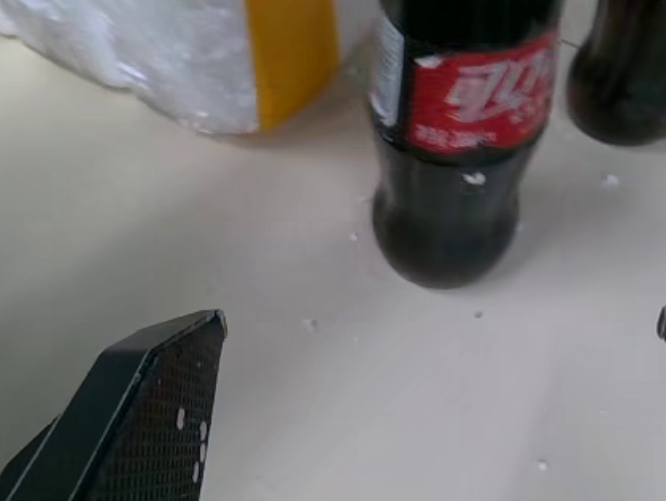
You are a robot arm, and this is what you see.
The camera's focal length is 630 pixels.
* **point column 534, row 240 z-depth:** 10.3 inches
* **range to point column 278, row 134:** 11.8 inches
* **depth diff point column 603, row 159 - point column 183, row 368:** 8.0 inches
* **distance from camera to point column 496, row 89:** 6.7 inches
